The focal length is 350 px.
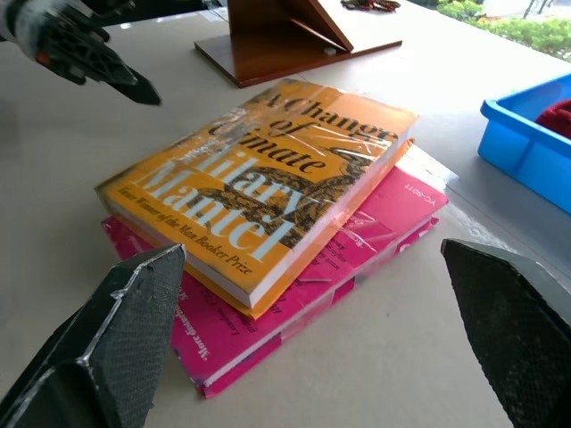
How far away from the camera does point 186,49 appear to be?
553 millimetres

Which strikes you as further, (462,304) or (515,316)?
(462,304)

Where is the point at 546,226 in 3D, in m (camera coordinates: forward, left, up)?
(0.300, -0.228, -0.011)

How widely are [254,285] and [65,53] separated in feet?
0.885

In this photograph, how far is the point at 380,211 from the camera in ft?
0.830

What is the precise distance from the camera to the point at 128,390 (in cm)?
6.6

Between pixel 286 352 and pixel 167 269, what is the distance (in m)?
0.155

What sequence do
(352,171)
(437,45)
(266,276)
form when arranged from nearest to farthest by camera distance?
(266,276) < (352,171) < (437,45)

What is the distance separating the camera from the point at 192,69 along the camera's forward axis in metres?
0.502

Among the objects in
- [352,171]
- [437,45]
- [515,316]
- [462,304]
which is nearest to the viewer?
[515,316]

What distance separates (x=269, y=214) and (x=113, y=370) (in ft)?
0.519

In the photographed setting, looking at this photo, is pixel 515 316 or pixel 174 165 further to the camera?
pixel 174 165

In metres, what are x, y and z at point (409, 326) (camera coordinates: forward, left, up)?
(0.234, -0.086, -0.076)

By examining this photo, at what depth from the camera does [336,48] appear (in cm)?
54.2

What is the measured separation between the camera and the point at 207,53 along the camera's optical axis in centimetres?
52.3

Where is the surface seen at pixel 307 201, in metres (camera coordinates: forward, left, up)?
(0.224, -0.017, 0.008)

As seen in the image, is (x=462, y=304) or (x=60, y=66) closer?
(x=462, y=304)

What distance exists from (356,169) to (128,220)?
16.0cm

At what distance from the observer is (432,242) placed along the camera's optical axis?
282 mm

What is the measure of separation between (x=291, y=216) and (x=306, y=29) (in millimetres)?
489

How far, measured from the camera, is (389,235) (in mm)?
238

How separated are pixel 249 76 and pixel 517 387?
46.9 centimetres

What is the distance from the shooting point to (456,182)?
337 mm
